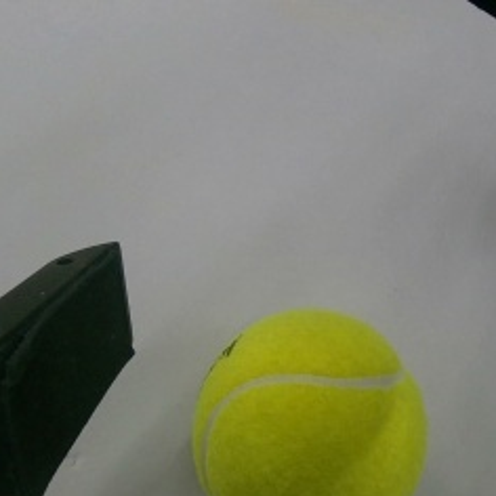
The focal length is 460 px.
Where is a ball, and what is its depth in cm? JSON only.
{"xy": [312, 410], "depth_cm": 10.6}
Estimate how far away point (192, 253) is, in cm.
19.0
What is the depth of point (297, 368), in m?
0.112
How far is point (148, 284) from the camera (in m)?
0.178
